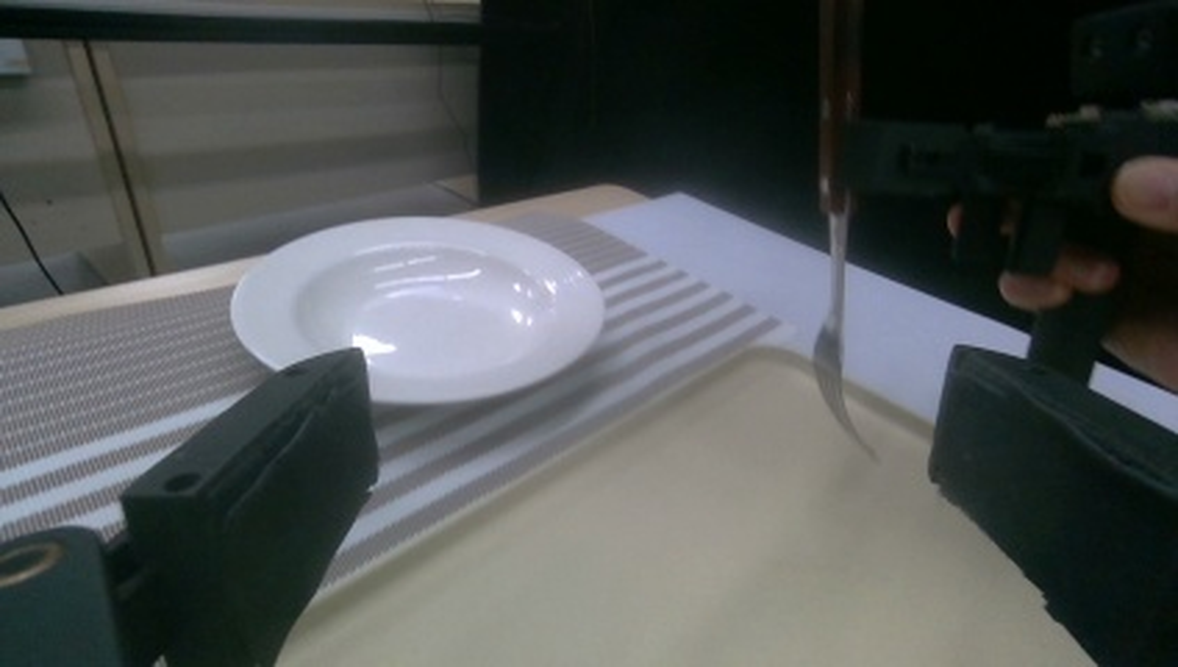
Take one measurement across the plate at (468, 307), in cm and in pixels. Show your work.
Physical size ~ 20.6 cm
Edges: (231, 309), (601, 309)
Size in pixels = 601 - 231 = 370 px
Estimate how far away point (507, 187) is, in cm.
160.5
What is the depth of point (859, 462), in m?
0.333
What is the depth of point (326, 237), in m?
0.407
